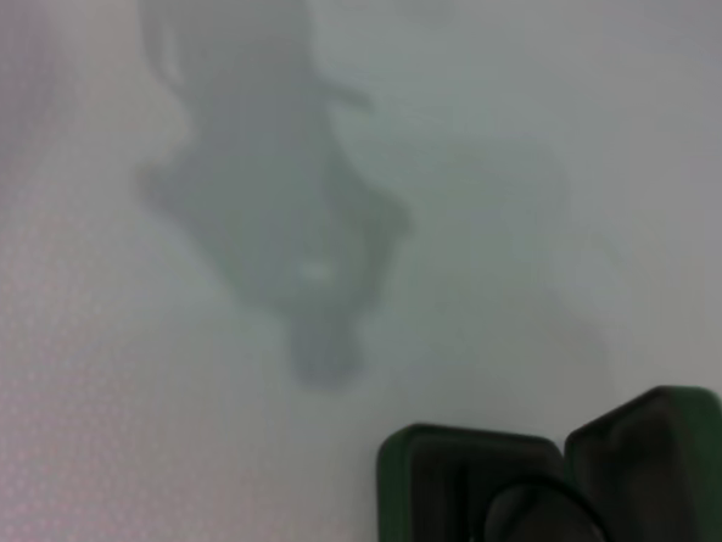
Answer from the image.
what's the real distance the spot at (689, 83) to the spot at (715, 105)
Best guess: 0.9 inches.
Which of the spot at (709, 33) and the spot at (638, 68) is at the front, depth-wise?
The nearer one is the spot at (638, 68).
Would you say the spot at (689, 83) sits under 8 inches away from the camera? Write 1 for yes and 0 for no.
0
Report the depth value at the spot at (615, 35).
About 16.8 inches from the camera.
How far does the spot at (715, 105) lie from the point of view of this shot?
It's about 17.9 inches away.
